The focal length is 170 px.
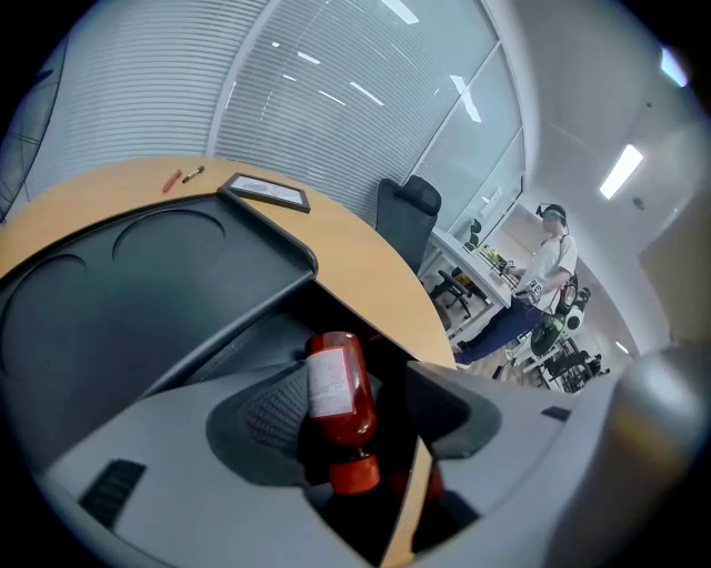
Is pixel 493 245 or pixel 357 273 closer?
pixel 357 273

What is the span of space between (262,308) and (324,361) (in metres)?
0.053

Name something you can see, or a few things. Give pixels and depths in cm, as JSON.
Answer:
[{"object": "small red bottle", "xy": [339, 389], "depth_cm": 9.2}]

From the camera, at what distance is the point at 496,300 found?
869mm

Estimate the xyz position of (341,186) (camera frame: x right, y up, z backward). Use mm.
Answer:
(-85, 535, -847)

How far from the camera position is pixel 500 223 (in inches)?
105.18

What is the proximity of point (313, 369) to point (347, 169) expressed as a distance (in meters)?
0.949

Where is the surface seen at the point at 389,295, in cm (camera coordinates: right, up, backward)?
(5.5, -2.1, -27.9)

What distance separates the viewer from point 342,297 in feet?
0.723

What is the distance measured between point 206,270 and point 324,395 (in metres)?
0.104

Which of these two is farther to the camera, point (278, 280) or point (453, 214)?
point (453, 214)

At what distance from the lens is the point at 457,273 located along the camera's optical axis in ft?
6.774

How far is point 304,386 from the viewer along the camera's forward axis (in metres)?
0.087

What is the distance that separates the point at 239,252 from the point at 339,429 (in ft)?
0.429

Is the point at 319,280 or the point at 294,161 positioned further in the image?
the point at 294,161

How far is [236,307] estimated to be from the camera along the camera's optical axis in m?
0.076

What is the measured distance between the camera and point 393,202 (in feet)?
3.066

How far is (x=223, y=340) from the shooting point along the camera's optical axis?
63mm
